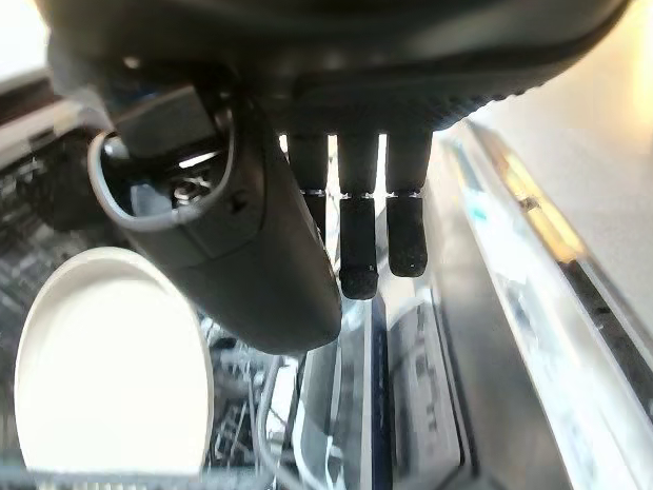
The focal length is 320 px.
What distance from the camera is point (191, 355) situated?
209 mm

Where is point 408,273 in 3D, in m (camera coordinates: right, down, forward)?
(0.034, 0.012, 0.133)

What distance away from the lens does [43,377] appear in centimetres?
26.1

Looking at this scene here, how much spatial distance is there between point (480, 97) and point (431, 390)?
19.3cm

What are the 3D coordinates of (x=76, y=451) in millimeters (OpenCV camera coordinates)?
(-198, 163, 243)

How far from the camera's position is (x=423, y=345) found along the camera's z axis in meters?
0.23

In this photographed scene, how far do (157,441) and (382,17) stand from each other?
273 millimetres

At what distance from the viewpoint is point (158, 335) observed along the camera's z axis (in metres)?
0.23

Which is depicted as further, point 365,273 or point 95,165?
point 365,273

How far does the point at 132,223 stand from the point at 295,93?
1.35 inches

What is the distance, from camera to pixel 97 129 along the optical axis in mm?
377

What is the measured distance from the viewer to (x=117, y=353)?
0.24 m

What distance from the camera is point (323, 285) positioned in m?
0.08

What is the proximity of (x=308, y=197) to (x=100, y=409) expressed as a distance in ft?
0.82

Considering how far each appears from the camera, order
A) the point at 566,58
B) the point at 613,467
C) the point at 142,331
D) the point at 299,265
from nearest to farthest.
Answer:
the point at 566,58, the point at 299,265, the point at 613,467, the point at 142,331

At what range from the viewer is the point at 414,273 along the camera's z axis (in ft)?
0.44

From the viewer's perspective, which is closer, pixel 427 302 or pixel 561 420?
pixel 561 420

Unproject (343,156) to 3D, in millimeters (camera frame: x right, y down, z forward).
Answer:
(7, -35, 127)

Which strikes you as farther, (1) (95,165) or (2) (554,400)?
(2) (554,400)

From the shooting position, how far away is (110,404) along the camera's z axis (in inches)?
9.55

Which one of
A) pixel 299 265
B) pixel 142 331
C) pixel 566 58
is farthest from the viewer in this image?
pixel 142 331

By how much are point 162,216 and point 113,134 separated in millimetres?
16

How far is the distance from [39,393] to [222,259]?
1.060 feet
